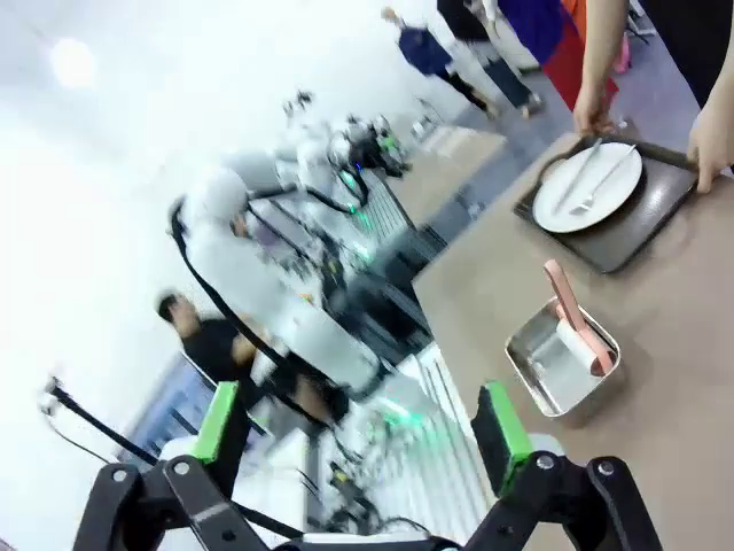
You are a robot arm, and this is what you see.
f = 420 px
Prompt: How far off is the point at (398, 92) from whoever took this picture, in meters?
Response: 4.234

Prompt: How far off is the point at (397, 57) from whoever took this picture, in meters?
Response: 4.028

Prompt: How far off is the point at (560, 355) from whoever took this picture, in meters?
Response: 0.570

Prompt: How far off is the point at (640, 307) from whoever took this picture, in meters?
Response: 0.500

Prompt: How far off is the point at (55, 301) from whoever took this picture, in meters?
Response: 2.584

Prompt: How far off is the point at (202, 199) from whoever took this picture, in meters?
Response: 0.828

